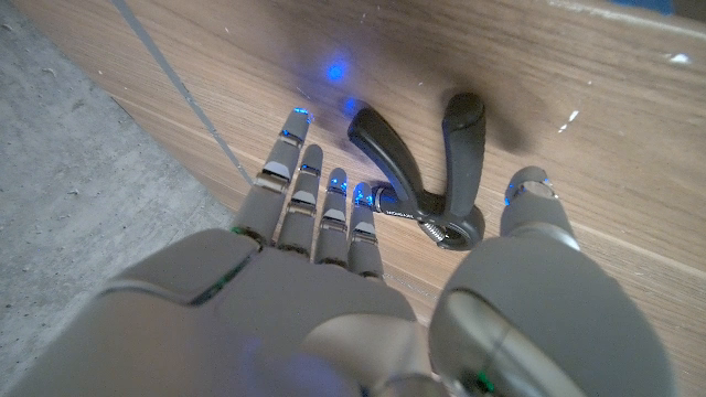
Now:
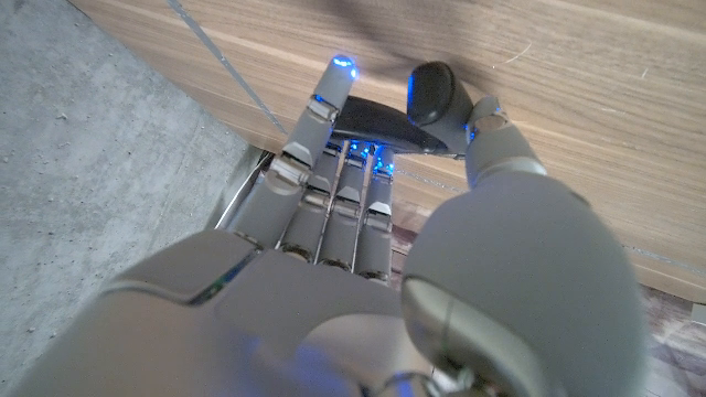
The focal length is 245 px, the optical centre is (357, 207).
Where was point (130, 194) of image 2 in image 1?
[110, 267]
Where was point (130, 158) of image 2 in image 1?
[123, 232]
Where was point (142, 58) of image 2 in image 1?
[166, 149]
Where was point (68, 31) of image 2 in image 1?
[110, 126]
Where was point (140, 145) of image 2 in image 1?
[138, 220]
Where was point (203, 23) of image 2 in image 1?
[230, 142]
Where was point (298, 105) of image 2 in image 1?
hidden
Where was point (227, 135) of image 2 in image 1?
[224, 214]
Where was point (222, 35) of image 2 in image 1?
[243, 152]
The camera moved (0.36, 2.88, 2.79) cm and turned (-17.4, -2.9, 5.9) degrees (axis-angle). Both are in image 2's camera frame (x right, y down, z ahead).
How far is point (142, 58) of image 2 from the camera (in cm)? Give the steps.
Same point in image 1: (166, 149)
Lens distortion: small, but non-square pixels can throw off triangulation
Depth: about 42.4 cm
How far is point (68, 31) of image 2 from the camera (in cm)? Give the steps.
Same point in image 1: (110, 126)
Lens distortion: small, but non-square pixels can throw off triangulation
Depth: about 33.9 cm
